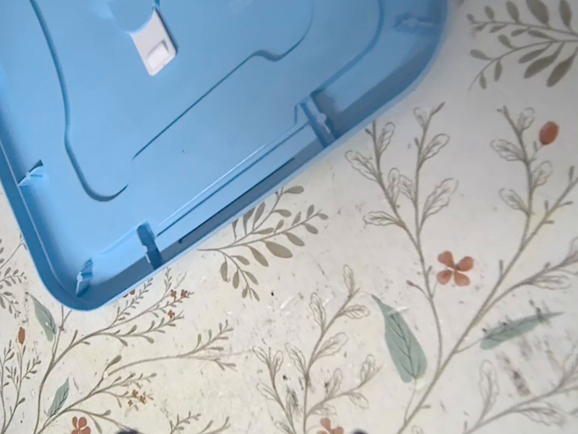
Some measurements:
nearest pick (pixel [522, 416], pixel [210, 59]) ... Pixel [522, 416].
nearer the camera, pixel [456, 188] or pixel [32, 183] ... Pixel [456, 188].
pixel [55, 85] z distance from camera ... 24.8 centimetres.
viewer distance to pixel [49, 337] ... 26.1 centimetres.
